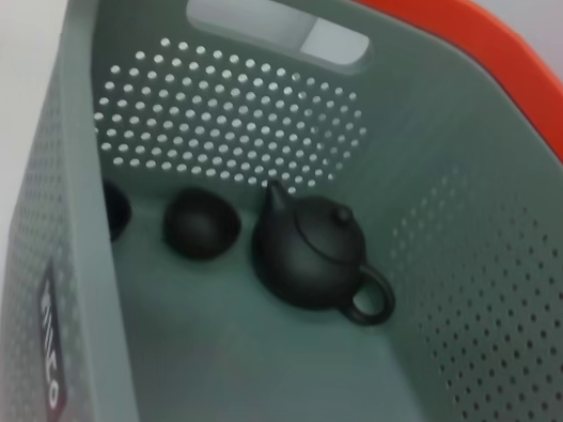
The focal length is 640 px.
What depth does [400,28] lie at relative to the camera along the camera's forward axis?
35.7 centimetres

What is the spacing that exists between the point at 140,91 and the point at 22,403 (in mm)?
174

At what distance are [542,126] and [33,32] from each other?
363 millimetres

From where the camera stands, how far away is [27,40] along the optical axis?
48.0 centimetres

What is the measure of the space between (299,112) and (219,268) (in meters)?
0.109

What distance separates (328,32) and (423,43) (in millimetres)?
302

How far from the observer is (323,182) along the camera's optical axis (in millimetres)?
438

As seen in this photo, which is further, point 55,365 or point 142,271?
point 142,271

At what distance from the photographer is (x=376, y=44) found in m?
0.358

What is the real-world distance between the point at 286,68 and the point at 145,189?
11.5 centimetres

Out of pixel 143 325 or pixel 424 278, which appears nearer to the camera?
pixel 143 325

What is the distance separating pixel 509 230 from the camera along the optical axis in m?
0.361

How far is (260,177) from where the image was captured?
42.3 cm

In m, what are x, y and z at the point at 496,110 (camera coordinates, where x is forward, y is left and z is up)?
(0.373, -0.123, 0.058)

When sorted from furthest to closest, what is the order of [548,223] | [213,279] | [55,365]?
[213,279] → [548,223] → [55,365]

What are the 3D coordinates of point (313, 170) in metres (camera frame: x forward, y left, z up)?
(0.429, -0.021, 0.027)

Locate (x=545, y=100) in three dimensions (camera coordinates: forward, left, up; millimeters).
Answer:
(352, -143, 59)

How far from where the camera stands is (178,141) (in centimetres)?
38.2

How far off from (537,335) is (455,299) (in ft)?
0.197

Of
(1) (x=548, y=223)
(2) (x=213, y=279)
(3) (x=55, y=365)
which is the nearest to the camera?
(3) (x=55, y=365)

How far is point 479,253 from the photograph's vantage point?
0.378m

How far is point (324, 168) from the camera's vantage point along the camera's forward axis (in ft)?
1.410
